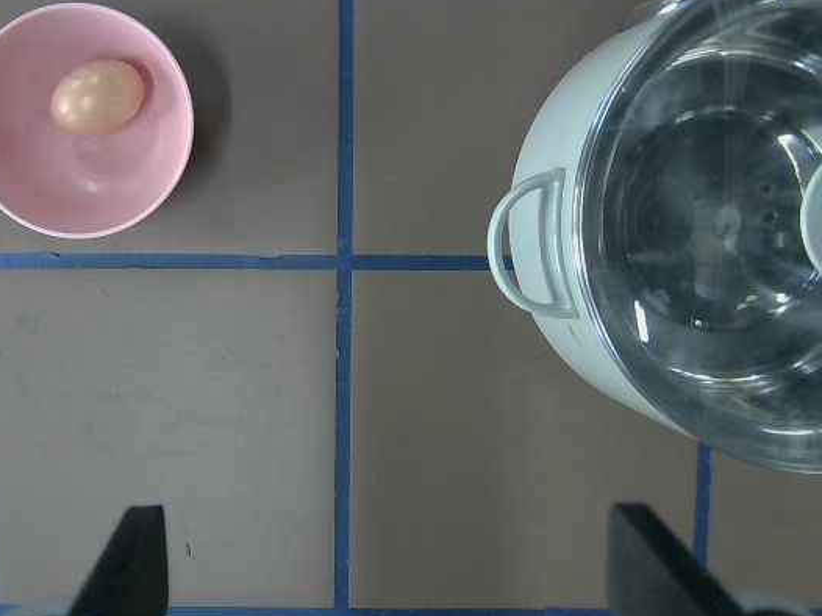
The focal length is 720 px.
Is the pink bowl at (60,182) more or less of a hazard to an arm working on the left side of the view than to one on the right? more
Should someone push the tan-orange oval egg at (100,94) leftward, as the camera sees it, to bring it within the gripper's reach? no
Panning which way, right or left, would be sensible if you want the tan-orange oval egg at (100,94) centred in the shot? left
